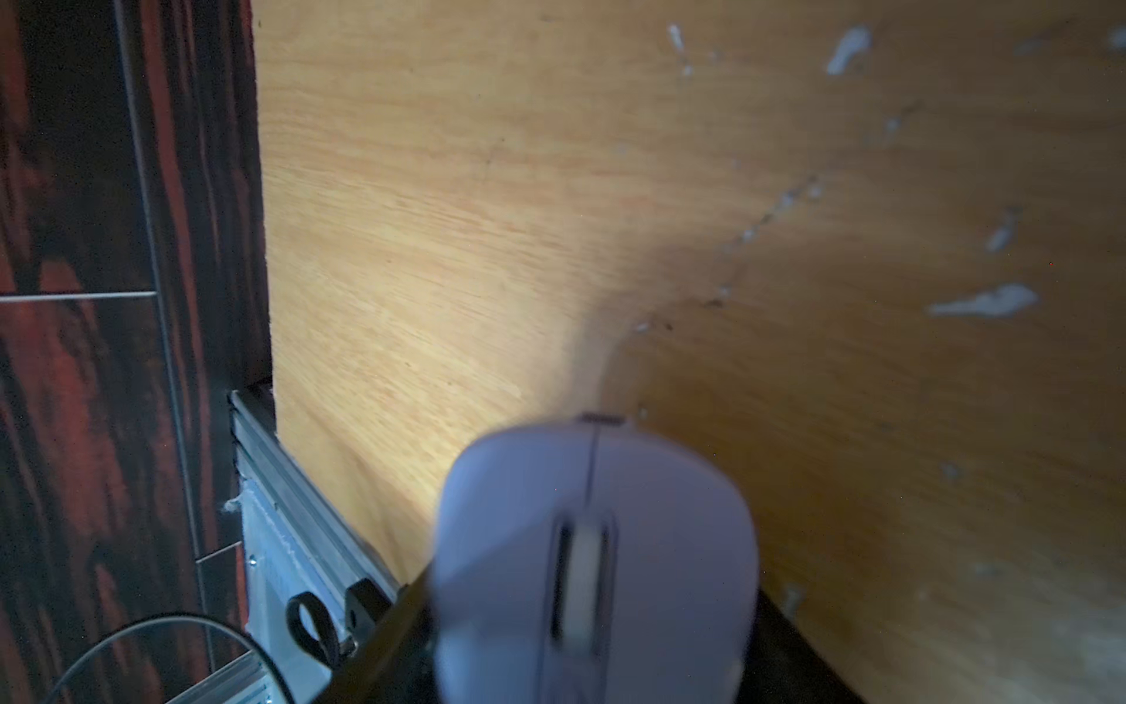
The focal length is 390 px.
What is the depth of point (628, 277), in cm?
9.9
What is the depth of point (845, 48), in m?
0.069
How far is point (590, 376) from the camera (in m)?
0.110
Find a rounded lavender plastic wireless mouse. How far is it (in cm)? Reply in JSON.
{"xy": [541, 636], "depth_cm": 6.8}
